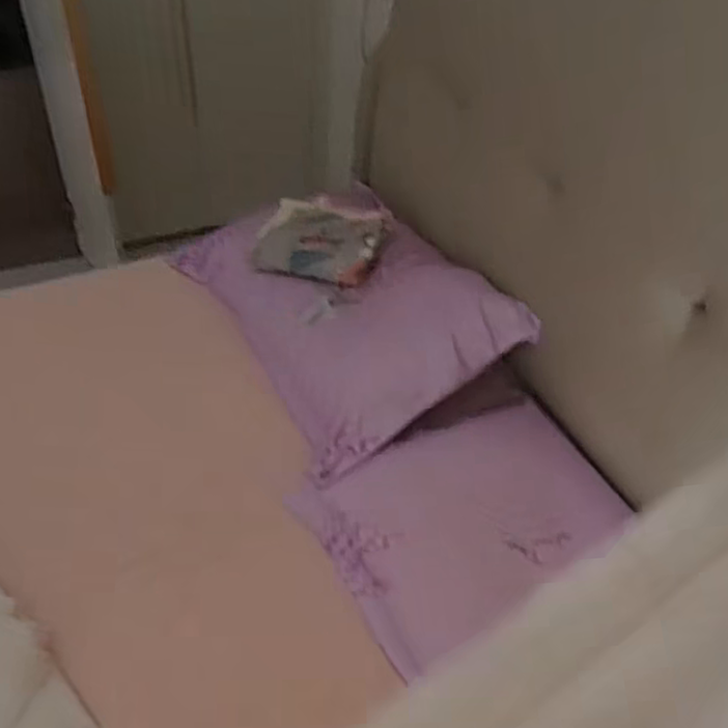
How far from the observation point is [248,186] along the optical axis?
2097mm

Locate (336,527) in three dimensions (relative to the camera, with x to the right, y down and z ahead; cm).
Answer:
(-3.9, 23.4, 105.4)

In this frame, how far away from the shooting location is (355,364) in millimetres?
1206

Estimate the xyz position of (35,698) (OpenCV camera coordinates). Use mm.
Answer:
(-405, 413, 907)

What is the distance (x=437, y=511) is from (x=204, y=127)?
1.385m

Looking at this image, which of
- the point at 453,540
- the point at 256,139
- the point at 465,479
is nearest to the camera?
the point at 453,540

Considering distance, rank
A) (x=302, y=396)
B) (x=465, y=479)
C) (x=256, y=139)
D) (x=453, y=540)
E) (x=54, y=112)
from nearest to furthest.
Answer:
1. (x=453, y=540)
2. (x=465, y=479)
3. (x=302, y=396)
4. (x=54, y=112)
5. (x=256, y=139)

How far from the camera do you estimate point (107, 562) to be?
3.525 feet

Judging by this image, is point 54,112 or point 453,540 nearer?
point 453,540

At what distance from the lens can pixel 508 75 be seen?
1.207 m

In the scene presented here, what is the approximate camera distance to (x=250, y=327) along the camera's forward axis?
1.318m

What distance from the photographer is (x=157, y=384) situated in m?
1.163

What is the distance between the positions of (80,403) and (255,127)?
3.938 ft

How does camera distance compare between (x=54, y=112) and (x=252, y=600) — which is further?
(x=54, y=112)

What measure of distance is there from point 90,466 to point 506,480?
0.614m

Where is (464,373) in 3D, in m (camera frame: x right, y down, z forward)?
(0.156, 0.015, 1.146)

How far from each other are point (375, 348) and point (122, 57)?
1.119 m

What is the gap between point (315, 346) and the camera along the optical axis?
1252mm

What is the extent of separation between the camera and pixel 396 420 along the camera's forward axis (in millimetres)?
1155

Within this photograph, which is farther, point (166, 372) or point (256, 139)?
point (256, 139)

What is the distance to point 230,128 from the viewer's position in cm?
202.3

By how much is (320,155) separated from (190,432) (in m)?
1.205

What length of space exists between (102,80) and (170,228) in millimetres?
420
